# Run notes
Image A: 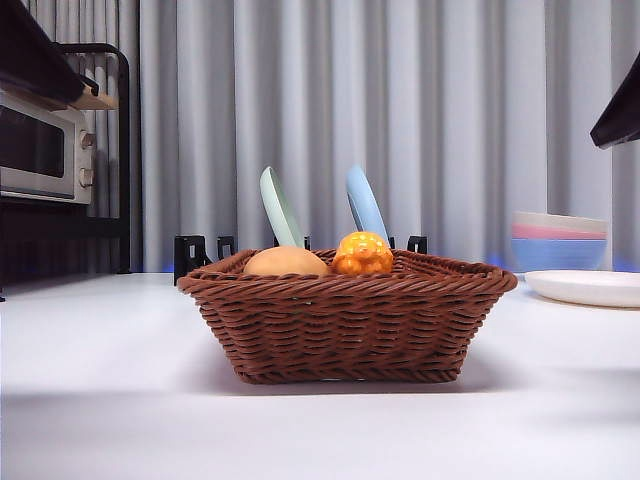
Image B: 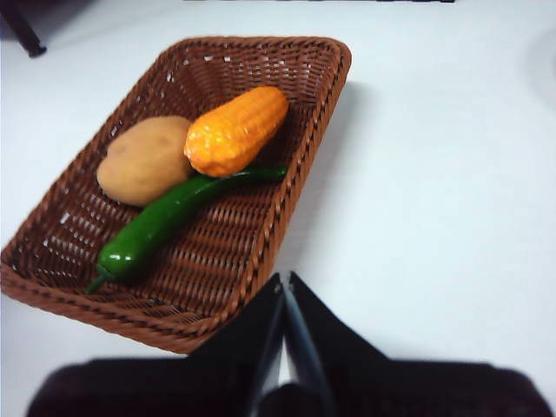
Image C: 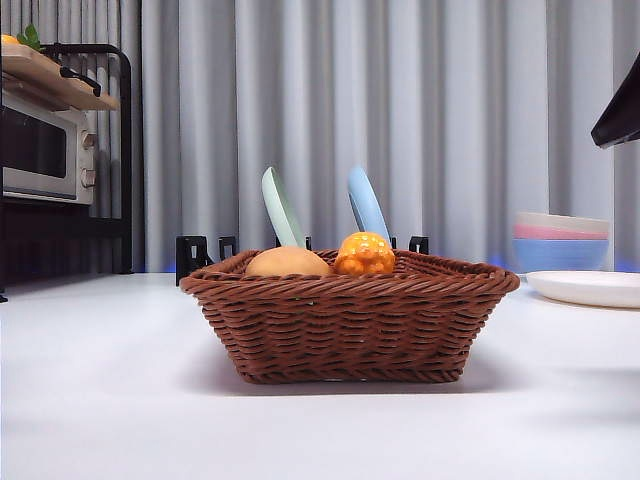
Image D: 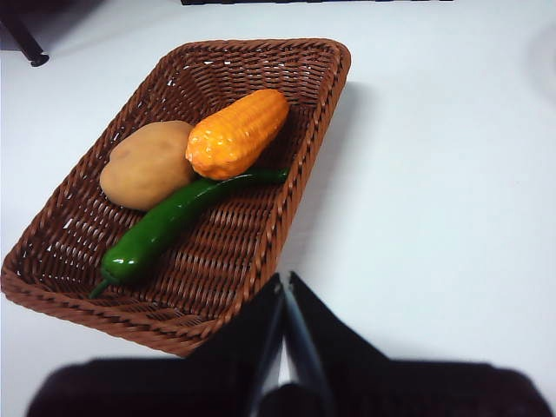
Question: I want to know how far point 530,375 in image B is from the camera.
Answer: Approximately 22.7 cm.

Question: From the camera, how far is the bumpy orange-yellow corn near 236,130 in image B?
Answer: Approximately 28.6 cm.

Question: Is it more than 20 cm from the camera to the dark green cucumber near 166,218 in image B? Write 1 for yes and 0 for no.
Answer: 1

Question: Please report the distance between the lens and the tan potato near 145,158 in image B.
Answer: Approximately 29.8 cm.

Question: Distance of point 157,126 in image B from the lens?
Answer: Approximately 31.7 cm.

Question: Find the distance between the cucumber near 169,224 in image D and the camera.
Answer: Approximately 29.2 cm.

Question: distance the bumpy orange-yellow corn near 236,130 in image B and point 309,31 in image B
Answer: Approximately 28.8 cm.

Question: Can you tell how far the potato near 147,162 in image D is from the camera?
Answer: Approximately 29.8 cm.

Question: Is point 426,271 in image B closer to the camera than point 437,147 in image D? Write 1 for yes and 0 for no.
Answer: 1

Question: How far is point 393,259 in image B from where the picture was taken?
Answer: Approximately 28.8 cm.

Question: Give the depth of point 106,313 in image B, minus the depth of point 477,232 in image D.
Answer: -6.3 cm.

